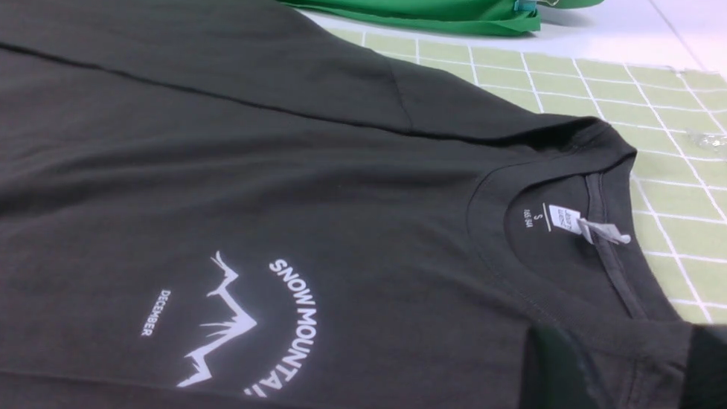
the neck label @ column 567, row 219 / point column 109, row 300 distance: 25.9 centimetres
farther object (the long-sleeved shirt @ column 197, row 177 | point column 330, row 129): Point column 330, row 129
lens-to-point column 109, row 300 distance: 31.5 centimetres
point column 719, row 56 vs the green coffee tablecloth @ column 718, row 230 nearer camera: The green coffee tablecloth @ column 718, row 230
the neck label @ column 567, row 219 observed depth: 40.5 centimetres
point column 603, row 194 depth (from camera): 43.5 centimetres
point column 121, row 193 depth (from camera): 37.9 centimetres
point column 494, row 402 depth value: 29.1 centimetres
